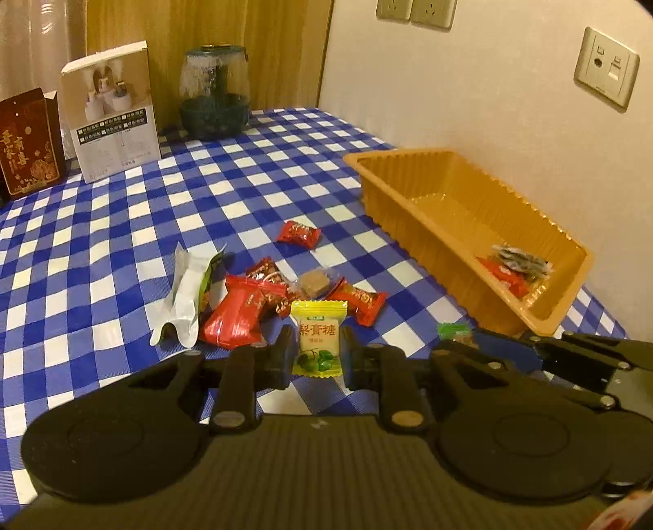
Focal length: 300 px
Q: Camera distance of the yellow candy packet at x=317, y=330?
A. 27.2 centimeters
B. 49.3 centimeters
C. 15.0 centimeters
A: C
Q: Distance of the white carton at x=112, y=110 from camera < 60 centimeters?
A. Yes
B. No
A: A
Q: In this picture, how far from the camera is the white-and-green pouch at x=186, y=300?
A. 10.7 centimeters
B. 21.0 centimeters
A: B
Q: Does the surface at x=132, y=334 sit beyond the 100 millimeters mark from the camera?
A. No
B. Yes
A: B
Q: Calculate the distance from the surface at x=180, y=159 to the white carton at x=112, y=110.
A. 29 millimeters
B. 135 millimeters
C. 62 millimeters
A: B
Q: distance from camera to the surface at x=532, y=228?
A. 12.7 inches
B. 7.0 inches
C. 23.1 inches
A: A
